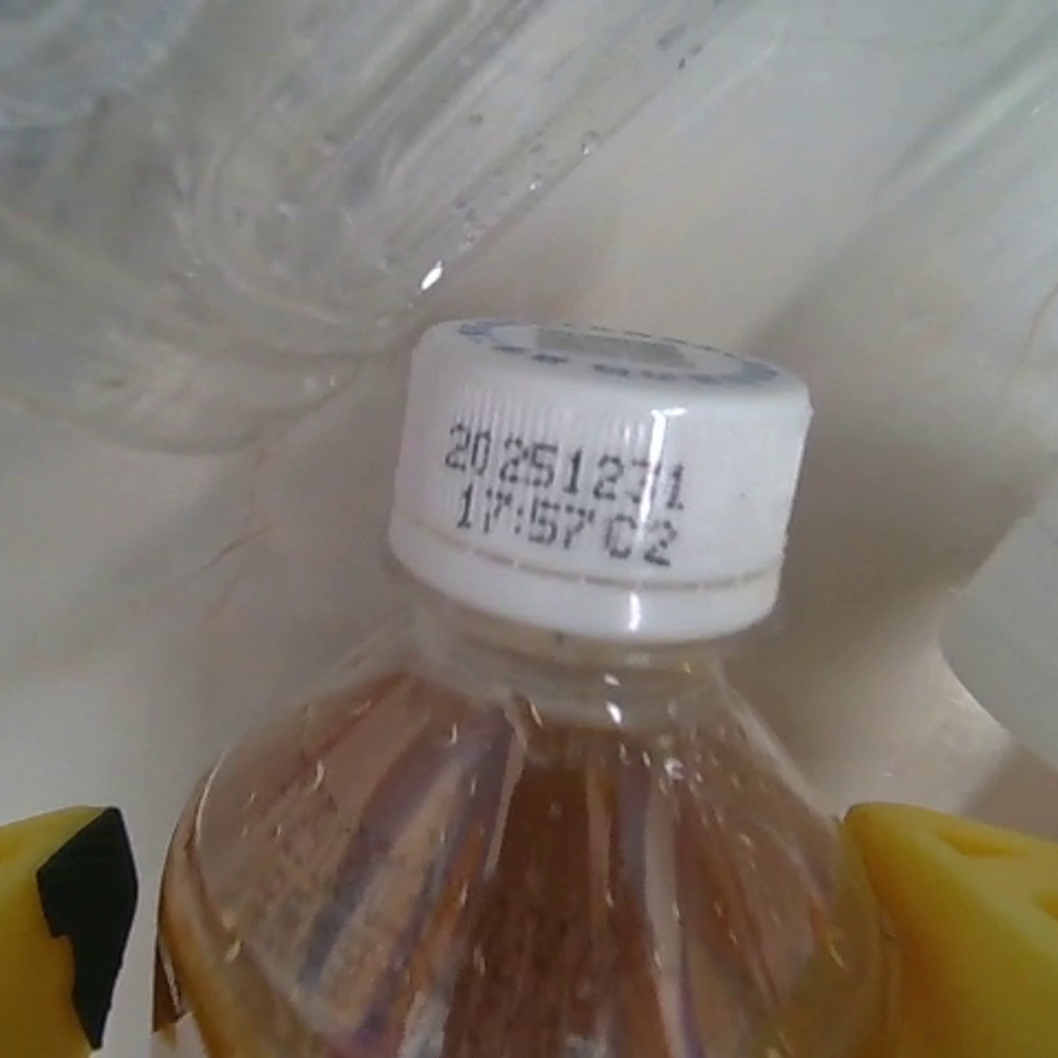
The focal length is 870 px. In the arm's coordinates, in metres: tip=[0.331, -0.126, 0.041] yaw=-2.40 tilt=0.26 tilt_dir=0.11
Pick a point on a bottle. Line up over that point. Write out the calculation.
Bottle: at (525, 838)
Spot straight below the gripper: (512, 751)
Gap right in the image ≈ 0.008 m
Gap up in the image ≈ 0.017 m (measured in the arm's xy plane; from this camera angle, the point appears below the landing spot)
Image right, in the arm's axes = (cos(yaw), sin(yaw)) = (cos(-2.40), sin(-2.40)) = (-0.737, -0.675)
Image up, in the arm's axes = (-sin(yaw), cos(yaw)) = (0.675, -0.737)
Move = gap right × image right + gap up × image up = 0.008 × (-0.737, -0.675) + 0.017 × (0.675, -0.737) = (0.006, -0.018) m
Target = tip + move = (0.331, -0.126) + (0.006, -0.018) = (0.337, -0.144) m
Length of the move = √(0.006² + (-0.018)²) = 0.019 m
Lined up before moving (within 0.02 m)? 0.019 < 0.02, so yes
